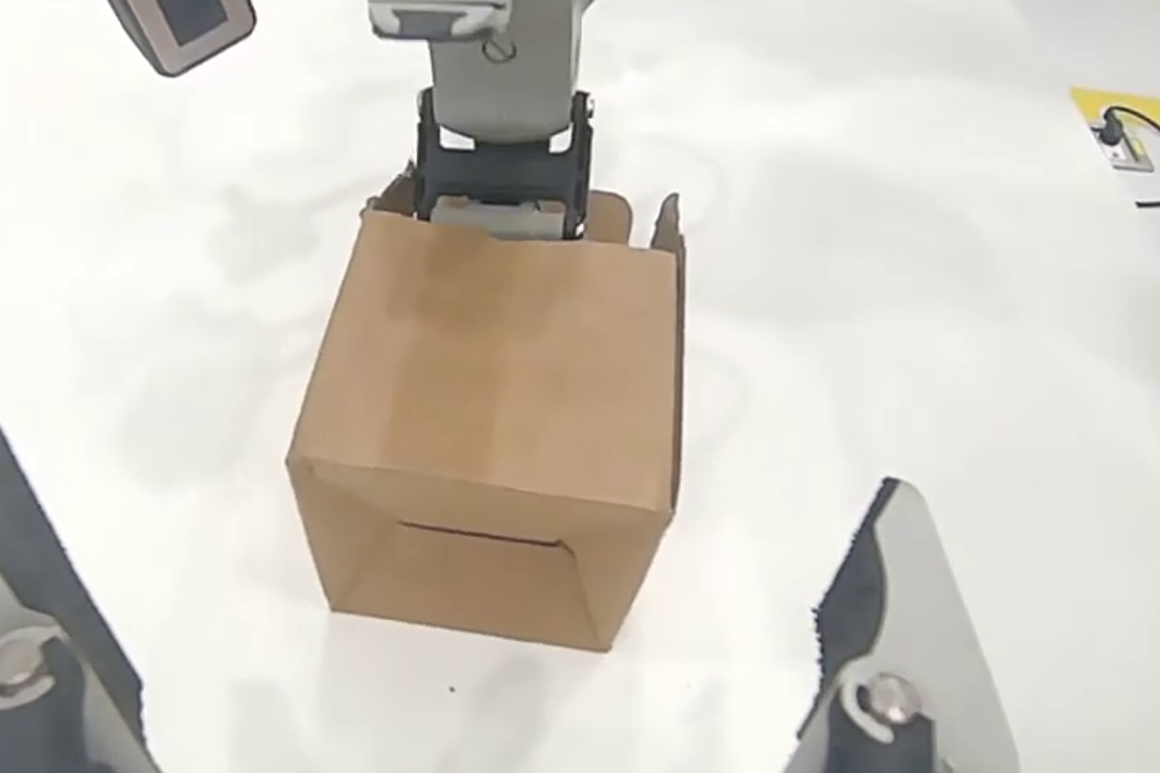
check: width of the cardboard at column 490, row 432 < 4 centimeters?
No.

